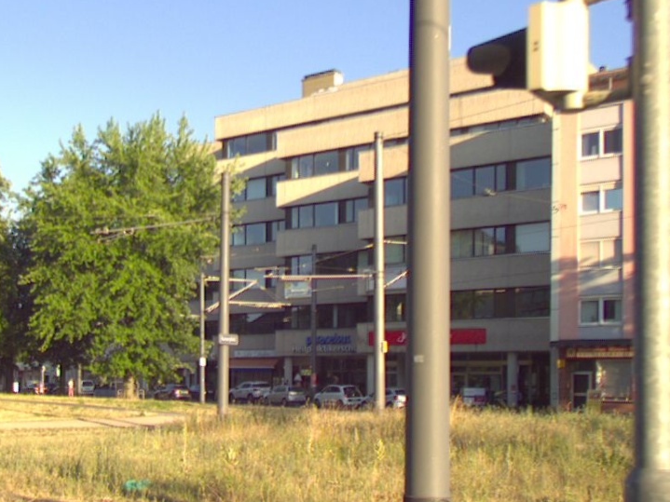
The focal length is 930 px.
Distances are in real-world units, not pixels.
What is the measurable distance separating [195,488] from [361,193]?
62.1 meters

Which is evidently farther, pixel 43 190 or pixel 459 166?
pixel 459 166

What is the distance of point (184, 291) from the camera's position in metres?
52.1

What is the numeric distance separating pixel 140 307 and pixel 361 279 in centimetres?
2093

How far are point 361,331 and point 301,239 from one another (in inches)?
454

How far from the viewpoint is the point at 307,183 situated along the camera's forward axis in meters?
75.8

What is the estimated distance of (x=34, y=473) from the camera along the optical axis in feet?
43.9

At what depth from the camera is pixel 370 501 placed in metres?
11.5

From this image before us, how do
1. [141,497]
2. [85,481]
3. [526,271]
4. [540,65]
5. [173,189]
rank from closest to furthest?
1. [540,65]
2. [141,497]
3. [85,481]
4. [173,189]
5. [526,271]

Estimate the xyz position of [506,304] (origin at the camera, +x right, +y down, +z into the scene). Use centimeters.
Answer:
(1041, 339, 6302)

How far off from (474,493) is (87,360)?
50.6m

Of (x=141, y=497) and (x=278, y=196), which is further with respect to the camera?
(x=278, y=196)

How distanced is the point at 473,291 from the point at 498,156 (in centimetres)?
843

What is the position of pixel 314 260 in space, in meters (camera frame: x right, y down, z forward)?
(-1.73, 0.68, 71.79)

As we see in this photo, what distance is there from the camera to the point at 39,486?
1188 centimetres

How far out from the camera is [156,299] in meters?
51.1

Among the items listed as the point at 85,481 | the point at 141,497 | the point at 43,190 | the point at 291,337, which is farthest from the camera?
the point at 291,337

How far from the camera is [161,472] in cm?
1415

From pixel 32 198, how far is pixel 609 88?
48686 mm

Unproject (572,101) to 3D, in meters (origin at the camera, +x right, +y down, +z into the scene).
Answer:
(0.70, -0.43, 3.21)

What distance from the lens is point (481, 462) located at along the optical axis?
15142mm

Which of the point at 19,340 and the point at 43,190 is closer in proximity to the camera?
the point at 43,190

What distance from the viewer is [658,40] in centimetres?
304
